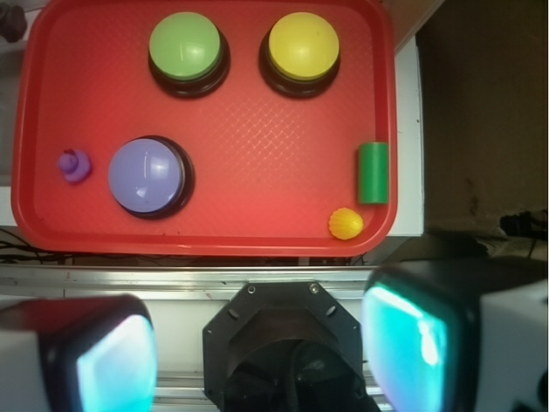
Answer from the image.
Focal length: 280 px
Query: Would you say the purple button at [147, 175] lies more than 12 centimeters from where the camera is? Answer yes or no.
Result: yes
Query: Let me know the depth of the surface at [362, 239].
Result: 29.8 centimeters
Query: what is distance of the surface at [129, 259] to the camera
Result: 30.0 centimeters
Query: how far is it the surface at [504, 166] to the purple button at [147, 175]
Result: 33.6 centimeters
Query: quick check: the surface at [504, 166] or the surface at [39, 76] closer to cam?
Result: the surface at [504, 166]
